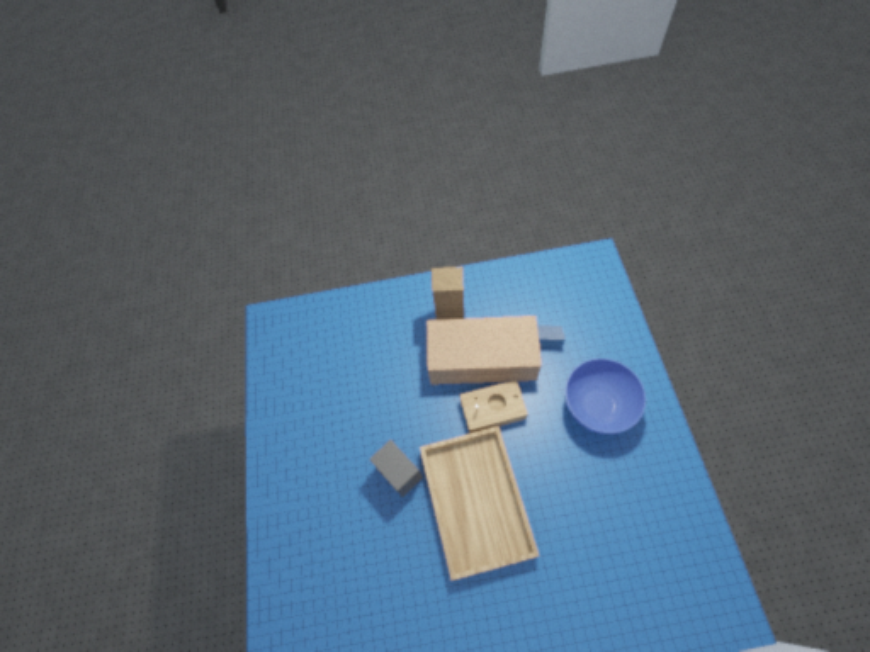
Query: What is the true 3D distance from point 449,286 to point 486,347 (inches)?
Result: 6 inches
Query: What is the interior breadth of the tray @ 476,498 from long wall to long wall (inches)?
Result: 6 inches
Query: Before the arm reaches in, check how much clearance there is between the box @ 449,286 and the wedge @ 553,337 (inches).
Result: 6 inches
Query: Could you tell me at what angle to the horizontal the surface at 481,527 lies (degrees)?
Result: 0°
